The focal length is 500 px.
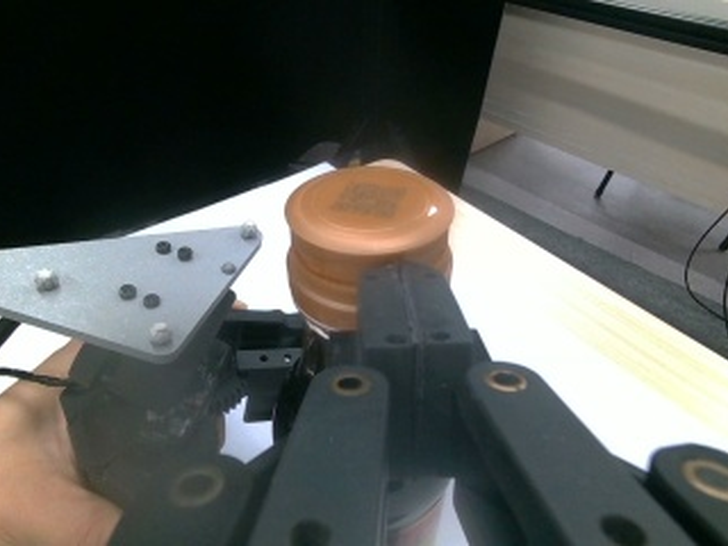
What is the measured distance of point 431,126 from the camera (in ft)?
4.604

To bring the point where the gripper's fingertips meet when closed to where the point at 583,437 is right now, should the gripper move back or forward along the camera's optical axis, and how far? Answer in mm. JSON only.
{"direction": "back", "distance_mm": 54}

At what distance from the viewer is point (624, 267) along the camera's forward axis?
4.903 feet

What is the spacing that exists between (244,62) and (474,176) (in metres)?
1.023

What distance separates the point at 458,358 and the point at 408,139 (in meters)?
1.372

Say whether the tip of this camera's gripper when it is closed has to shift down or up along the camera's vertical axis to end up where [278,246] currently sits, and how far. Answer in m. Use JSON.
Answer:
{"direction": "up", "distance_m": 0.034}

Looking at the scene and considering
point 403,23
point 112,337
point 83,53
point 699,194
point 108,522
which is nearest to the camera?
point 112,337

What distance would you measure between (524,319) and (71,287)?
36.9 cm

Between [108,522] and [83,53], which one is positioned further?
[83,53]

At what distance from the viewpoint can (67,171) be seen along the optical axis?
1.049 meters

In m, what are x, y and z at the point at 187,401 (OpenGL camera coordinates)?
(-0.056, -0.041, -0.154)

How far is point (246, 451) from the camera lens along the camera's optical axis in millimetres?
319

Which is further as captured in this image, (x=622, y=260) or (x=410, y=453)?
(x=622, y=260)

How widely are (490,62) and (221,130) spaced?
746 mm

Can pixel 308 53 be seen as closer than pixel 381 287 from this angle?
No

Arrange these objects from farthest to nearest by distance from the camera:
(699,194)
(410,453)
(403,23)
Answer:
(699,194) → (403,23) → (410,453)

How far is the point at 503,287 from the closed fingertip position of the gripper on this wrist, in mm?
372

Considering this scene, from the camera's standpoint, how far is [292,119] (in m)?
1.305

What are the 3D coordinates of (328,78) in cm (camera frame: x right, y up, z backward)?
(-9.3, 51.1, -129.4)

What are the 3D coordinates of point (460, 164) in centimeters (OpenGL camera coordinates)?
(30.0, 33.7, -155.0)

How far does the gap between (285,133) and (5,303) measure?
126.6 cm

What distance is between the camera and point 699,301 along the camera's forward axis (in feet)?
4.541

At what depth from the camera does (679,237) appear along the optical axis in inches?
62.53

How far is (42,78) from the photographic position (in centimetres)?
92.4

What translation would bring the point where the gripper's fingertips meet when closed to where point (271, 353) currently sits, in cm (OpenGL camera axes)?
(-4.1, -2.2, -7.3)

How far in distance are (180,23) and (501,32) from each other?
0.941m

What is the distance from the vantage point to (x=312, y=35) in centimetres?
118.9
